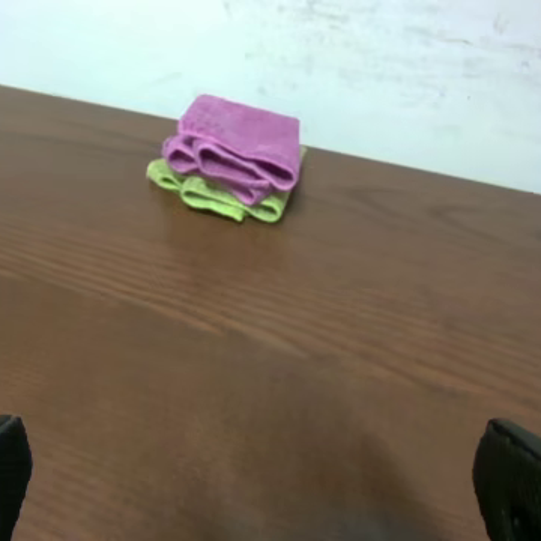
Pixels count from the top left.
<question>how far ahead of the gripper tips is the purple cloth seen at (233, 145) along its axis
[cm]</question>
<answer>35.7 cm</answer>
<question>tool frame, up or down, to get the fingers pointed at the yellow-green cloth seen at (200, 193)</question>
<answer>down</answer>
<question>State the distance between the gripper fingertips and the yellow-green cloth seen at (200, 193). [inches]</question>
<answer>14.3 in</answer>
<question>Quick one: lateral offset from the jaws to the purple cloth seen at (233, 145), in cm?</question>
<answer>1.3 cm to the left</answer>
